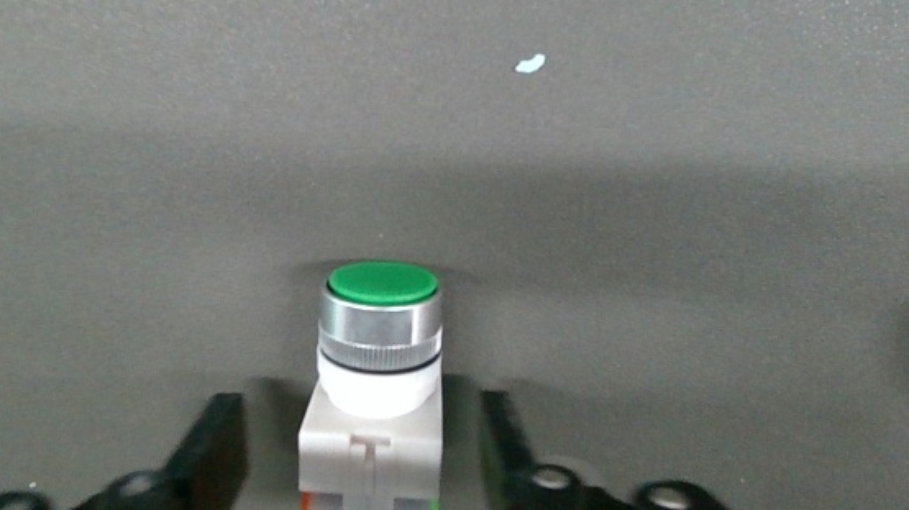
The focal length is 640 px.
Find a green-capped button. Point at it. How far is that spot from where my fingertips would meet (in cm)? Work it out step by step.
Where the fingertips would meet: at (363, 450), depth ≈ 16.4 cm
Green-capped button: at (378, 284), depth ≈ 13.9 cm
Forward = object depth - fingertip depth = 13.9 - 16.4 = -2.5 cm
Right of the fingertips ≈ 0.5 cm
Down from the fingertips ≈ -4.6 cm
Total distance = √(forward² + right² + down²) = √((-2.5)² + 0.5² + (-4.6)²) = 5.3 cm
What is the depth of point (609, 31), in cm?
14.3
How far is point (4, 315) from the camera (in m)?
0.166
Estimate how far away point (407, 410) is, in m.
0.137
